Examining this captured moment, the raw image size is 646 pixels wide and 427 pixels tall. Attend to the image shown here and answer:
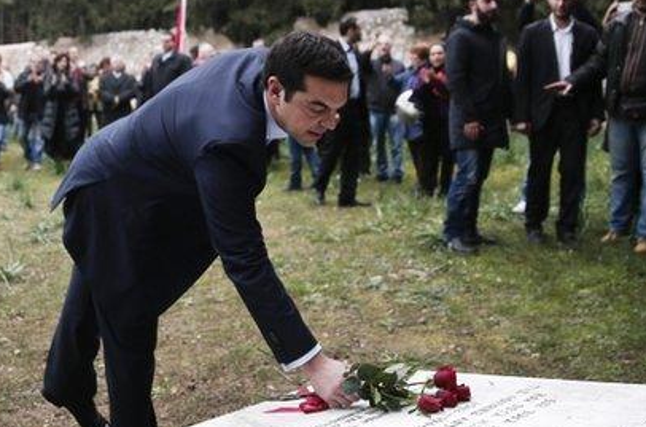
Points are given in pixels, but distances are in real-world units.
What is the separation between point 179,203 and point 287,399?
798mm

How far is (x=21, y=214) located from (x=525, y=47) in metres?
6.17

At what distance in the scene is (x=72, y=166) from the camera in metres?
3.63

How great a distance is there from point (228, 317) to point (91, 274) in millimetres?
3004

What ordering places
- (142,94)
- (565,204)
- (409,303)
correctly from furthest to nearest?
1. (142,94)
2. (565,204)
3. (409,303)

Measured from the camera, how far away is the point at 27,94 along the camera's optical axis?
53.1ft

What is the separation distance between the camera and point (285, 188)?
12329 mm

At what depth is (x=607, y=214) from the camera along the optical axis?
355 inches

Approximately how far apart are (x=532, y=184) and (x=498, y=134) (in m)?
0.51

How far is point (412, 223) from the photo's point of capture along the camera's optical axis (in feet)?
30.4

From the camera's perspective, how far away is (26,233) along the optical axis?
9.81 meters

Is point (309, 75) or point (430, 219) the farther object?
point (430, 219)

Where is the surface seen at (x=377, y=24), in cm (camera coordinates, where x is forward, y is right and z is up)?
(2543, 144, 493)

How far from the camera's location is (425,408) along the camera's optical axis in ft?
10.1

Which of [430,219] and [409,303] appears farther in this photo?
[430,219]

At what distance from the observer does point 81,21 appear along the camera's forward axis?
34455 millimetres

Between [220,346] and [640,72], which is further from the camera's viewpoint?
[640,72]

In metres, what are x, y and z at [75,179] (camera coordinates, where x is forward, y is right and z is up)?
(3.54, -0.90, 0.12)

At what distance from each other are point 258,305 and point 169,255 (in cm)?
64

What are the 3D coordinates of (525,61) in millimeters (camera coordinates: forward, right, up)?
(7910, 1654, 1239)

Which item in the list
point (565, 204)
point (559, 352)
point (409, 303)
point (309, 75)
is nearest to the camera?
point (309, 75)

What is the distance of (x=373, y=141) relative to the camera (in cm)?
1481

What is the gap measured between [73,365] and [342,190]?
6788mm
